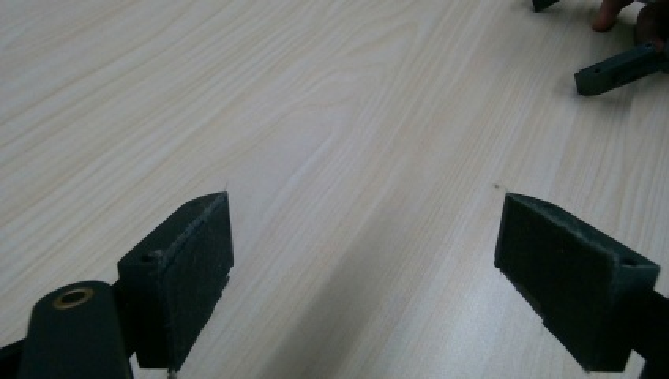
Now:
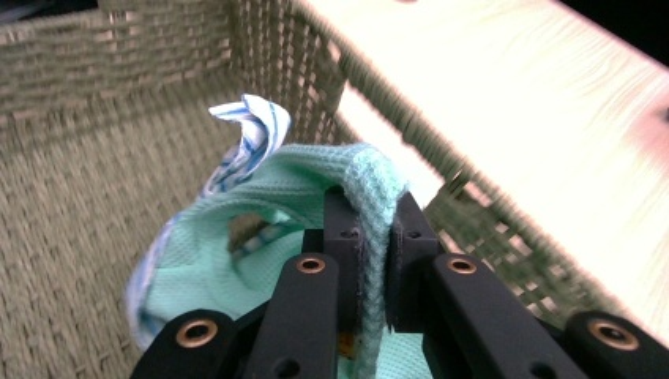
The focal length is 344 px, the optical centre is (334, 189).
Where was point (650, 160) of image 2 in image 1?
[515, 83]
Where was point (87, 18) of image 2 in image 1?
out of view
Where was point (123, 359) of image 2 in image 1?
out of view
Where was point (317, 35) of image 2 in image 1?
out of view
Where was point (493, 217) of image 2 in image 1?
out of view
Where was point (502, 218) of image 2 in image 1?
out of view
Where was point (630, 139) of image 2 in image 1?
[484, 57]
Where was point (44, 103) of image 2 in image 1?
out of view
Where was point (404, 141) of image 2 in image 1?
out of view
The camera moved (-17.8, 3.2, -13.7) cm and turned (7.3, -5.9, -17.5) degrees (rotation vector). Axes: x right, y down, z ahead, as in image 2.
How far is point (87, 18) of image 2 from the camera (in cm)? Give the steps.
Match in image 1: out of view, so can't triangulate
Estimated depth ≈ 23.0 cm
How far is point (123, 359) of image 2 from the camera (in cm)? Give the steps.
Match in image 1: out of view, so can't triangulate
Estimated depth ≈ 18.3 cm
